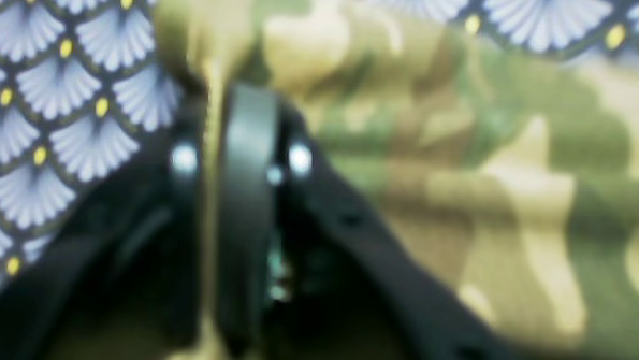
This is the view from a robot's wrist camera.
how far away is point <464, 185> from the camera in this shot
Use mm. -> 159
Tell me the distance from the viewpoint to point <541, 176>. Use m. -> 0.160
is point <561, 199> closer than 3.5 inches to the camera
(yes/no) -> no
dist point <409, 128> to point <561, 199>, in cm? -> 4.1
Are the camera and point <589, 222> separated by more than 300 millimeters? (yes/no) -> no
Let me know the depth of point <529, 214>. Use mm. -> 159
